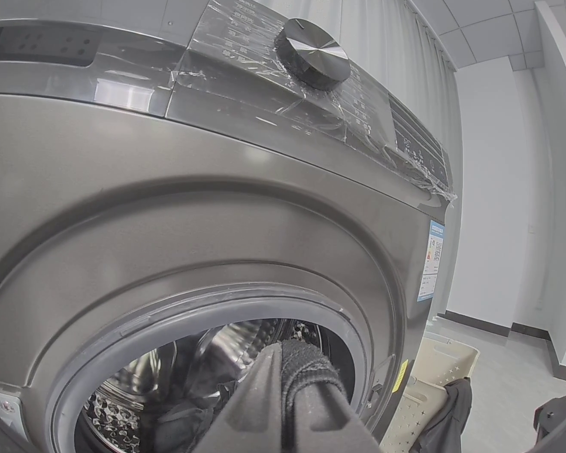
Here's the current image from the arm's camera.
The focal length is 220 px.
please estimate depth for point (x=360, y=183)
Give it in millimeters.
177 mm
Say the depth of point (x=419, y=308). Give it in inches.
10.6 in
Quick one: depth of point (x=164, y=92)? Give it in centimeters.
9.7 cm
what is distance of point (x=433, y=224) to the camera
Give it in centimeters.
26.7 cm
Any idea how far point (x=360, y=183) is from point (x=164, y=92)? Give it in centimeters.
15.3 cm
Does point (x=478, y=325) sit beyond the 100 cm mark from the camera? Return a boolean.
true
